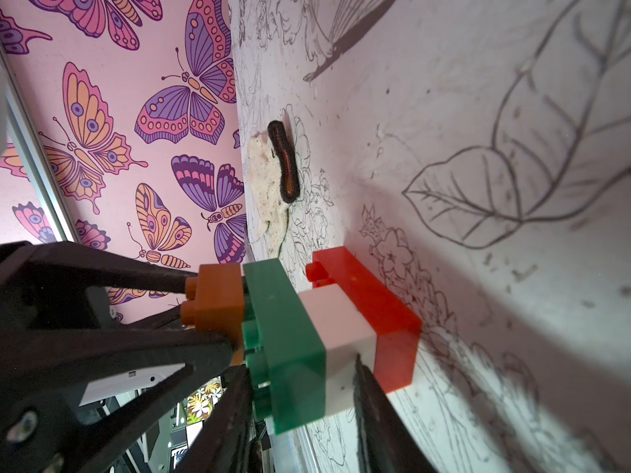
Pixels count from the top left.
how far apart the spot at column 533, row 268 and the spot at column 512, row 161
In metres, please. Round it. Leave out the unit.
0.02
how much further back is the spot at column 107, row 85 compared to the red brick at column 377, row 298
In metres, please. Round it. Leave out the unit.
0.37
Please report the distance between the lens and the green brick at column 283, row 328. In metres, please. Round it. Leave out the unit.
0.09
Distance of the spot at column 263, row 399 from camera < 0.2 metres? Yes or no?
yes
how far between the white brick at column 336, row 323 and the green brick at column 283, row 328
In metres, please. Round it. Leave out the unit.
0.02
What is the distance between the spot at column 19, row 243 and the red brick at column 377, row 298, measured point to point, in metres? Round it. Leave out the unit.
0.17
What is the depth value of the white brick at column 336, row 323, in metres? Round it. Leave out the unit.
0.10
